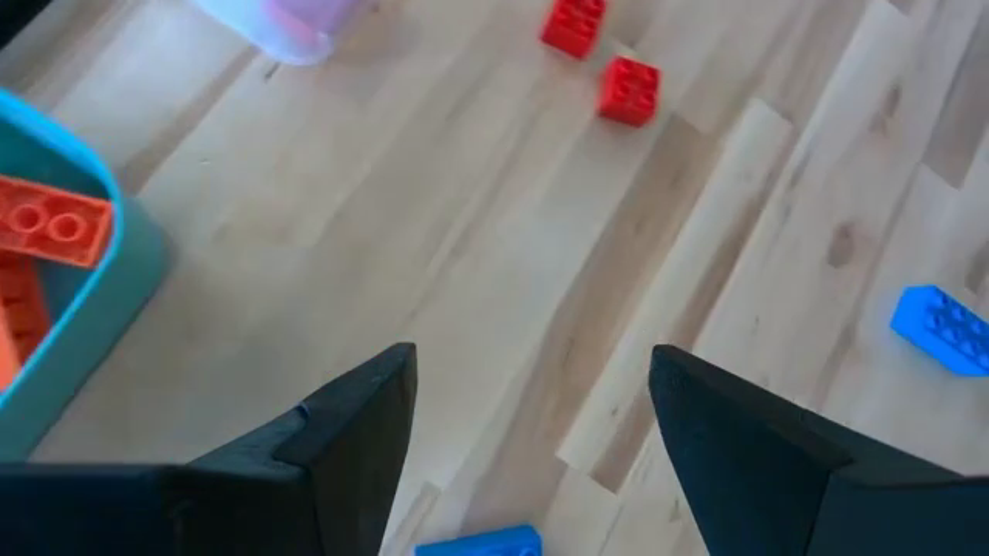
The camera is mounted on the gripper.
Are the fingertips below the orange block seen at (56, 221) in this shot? yep
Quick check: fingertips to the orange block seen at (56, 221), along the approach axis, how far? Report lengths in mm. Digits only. 131
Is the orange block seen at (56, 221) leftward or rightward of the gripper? left
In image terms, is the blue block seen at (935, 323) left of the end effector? nope
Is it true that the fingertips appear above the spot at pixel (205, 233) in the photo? nope
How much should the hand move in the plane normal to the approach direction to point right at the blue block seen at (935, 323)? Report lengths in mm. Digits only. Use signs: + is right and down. (284, 84)
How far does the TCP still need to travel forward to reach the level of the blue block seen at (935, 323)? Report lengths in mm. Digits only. 209
